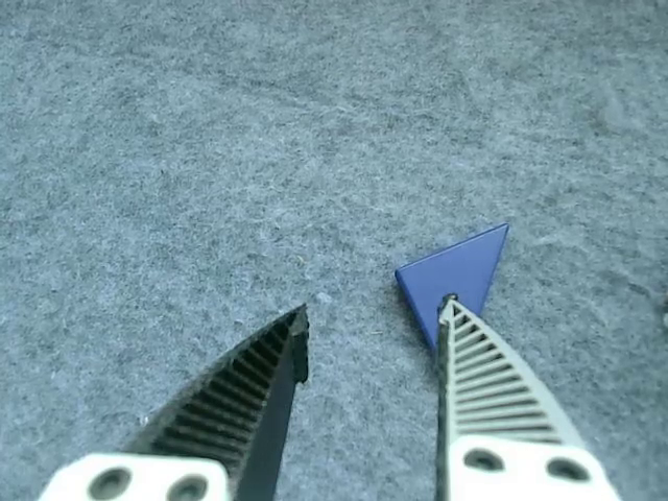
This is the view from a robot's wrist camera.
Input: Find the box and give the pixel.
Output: no box visible
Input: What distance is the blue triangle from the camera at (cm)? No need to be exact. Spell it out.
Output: seventeen centimetres
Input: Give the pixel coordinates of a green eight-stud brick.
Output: no green eight-stud brick visible
